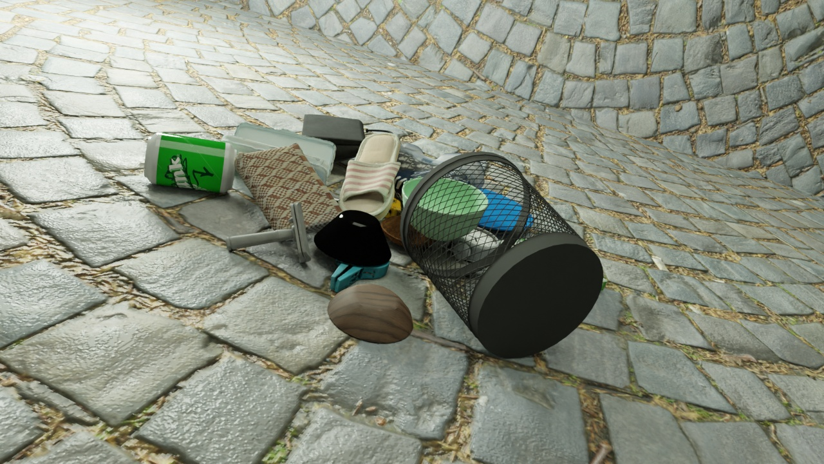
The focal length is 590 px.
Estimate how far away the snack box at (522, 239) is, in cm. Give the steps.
Edge pixels: (520, 238), (606, 285)
Actual span parallel to the image plane: about 18.1 cm
Span in the image = sqrt((606 - 520)^2 + (285 - 238)^2) = 98 px
Depth = focal length * actual span / span in the image = 590 * 18.1 / 98 = 109.0 cm
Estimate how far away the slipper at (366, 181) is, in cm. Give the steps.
Edge pixels: (383, 132), (363, 212)
Actual span parallel to the image plane: about 15.6 cm
Span in the image = sqrt((383 - 363)^2 + (212 - 132)^2) = 82 px
Depth = focal length * actual span / span in the image = 590 * 15.6 / 82 = 112.2 cm
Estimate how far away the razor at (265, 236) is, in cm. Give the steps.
Edge pixels: (225, 239), (308, 239)
Actual span parallel to the image plane: about 12.2 cm
Span in the image = 308 - 225 = 83 px
Depth = focal length * actual span / span in the image = 590 * 12.2 / 83 = 86.7 cm
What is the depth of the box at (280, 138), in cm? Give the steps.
Edge pixels: (223, 135), (330, 173)
Actual span parallel to the image plane: about 21.8 cm
Span in the image = sqrt((330 - 223)^2 + (173 - 135)^2) = 114 px
Depth = focal length * actual span / span in the image = 590 * 21.8 / 114 = 112.8 cm
